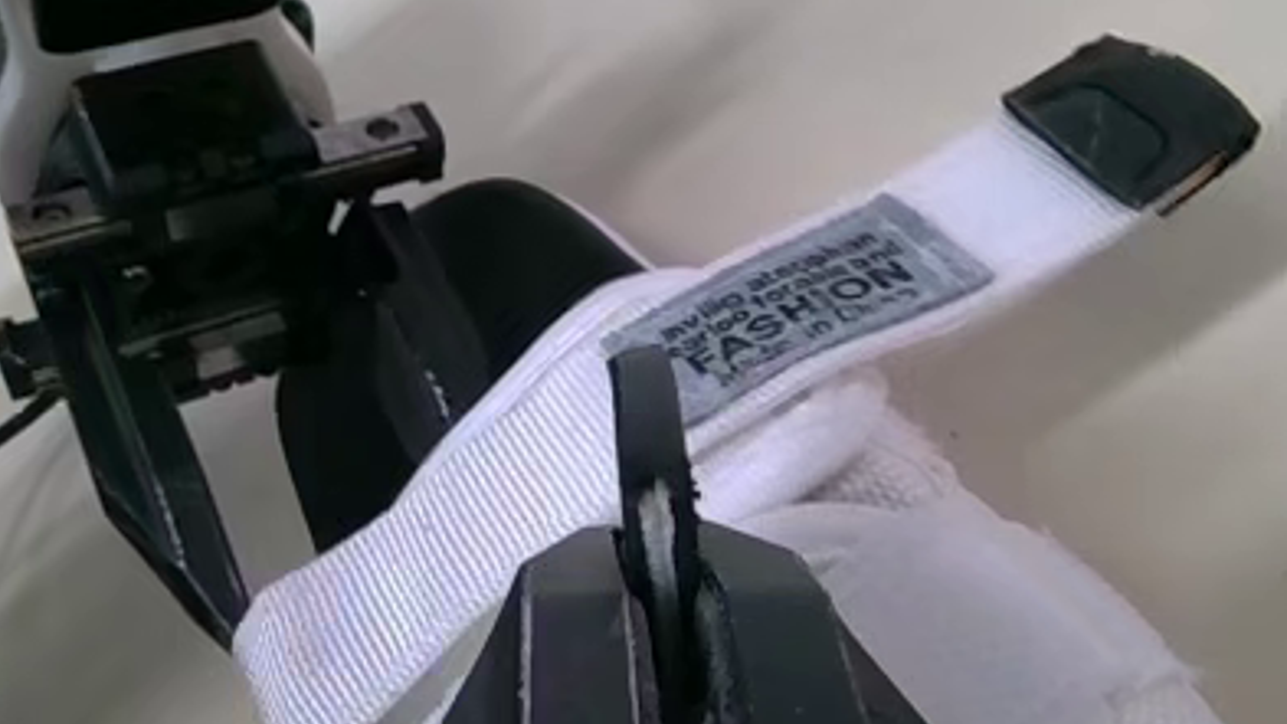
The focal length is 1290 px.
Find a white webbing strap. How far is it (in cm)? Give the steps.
Pixel: (767, 332)
Opposite edges: (260, 707), (1042, 149)
Span in pixels = √((1042 - 260)² + (707 - 149)²) = 961 px
Actual span ≈ 11.4 cm
Depth = focal length · actual span / span in pixels = 1290 · 11.4 / 961 = 15.3 cm
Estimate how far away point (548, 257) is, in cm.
24.6
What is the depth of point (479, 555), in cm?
13.5
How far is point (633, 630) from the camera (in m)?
0.079
